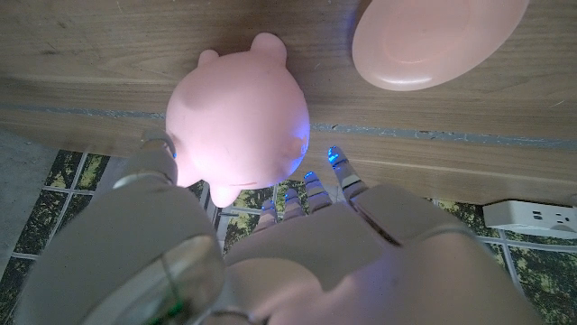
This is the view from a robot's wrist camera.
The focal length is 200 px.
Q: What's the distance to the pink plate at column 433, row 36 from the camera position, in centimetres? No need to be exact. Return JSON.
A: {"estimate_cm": 15}
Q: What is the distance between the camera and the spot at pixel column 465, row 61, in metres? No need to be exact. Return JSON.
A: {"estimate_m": 0.15}
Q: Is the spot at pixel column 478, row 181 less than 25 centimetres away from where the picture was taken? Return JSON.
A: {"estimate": false}
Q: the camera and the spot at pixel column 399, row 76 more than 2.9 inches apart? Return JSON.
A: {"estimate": true}
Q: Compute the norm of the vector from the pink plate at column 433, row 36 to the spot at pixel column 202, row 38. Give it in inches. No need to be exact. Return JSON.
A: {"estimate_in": 7}
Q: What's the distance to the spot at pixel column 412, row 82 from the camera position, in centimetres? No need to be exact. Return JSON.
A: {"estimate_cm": 18}
